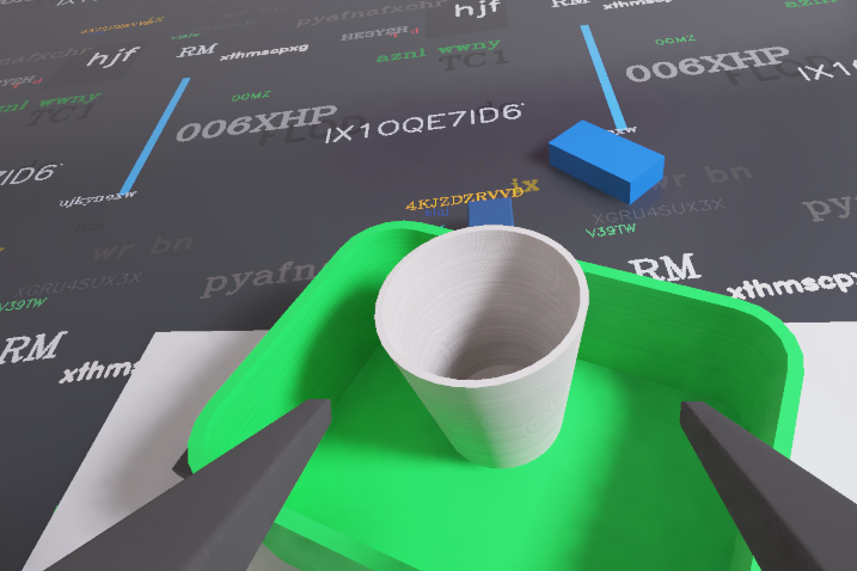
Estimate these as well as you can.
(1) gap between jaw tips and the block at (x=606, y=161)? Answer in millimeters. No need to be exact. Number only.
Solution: 280
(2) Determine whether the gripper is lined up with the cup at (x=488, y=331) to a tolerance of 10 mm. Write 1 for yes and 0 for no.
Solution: 0
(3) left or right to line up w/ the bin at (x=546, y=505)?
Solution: right
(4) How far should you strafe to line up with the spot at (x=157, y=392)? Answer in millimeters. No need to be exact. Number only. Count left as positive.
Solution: 189
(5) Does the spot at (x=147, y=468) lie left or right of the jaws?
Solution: left
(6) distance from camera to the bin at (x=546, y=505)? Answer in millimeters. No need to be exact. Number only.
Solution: 268
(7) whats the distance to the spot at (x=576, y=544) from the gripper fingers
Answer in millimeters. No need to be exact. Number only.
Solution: 127
